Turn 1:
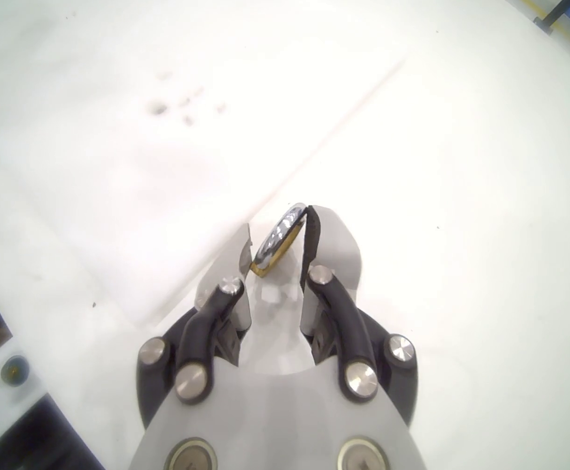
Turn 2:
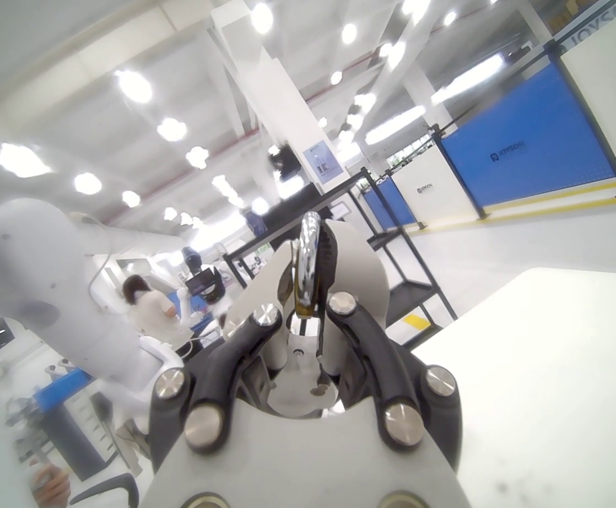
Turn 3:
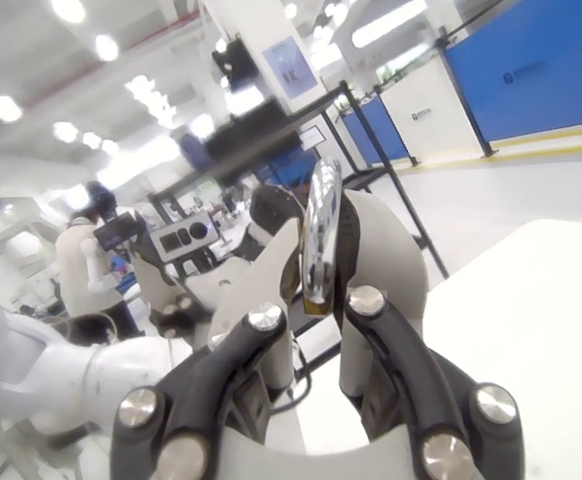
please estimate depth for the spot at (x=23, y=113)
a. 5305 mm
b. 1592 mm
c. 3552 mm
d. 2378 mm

a. 5305 mm

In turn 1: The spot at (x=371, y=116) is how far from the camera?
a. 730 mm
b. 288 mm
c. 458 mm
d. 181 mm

d. 181 mm

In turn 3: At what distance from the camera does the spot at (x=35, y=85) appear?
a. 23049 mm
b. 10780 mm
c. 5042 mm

c. 5042 mm

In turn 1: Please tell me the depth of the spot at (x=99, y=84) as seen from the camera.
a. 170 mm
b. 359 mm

a. 170 mm

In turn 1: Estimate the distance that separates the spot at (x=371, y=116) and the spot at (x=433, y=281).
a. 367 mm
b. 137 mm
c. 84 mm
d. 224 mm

b. 137 mm

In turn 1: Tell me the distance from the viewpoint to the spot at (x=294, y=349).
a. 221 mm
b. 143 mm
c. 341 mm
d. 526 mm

b. 143 mm

